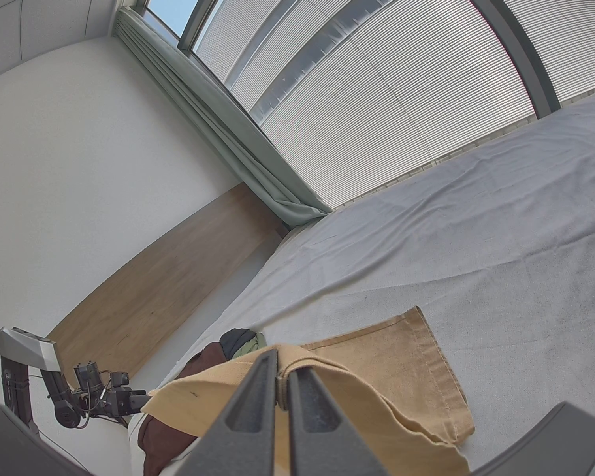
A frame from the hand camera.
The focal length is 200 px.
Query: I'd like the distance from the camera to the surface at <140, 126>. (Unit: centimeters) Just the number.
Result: 98.7
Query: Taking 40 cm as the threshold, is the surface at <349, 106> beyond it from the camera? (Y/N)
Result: Y
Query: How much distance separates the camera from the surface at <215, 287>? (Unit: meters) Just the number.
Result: 0.999
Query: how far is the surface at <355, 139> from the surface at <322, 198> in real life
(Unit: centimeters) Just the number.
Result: 40.3
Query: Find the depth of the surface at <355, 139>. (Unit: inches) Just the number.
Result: 39.4
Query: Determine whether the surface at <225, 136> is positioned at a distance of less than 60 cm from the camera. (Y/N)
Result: N
